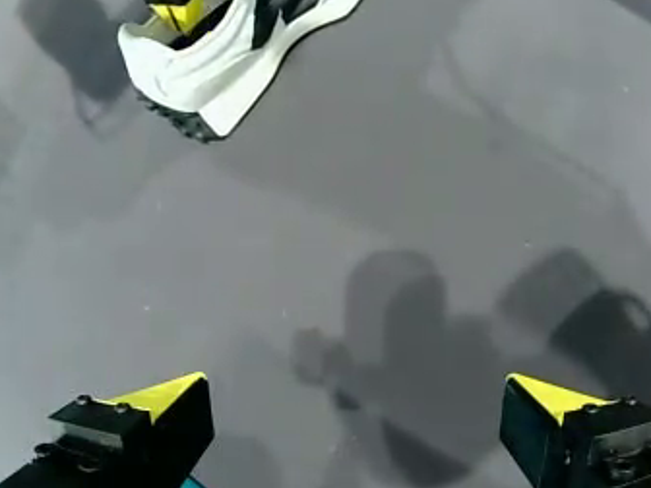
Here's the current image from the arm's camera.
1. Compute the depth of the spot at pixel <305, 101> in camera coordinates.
about 327 mm
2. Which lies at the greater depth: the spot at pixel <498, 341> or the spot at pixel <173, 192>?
the spot at pixel <173, 192>
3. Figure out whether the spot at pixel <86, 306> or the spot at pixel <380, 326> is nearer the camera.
the spot at pixel <380, 326>
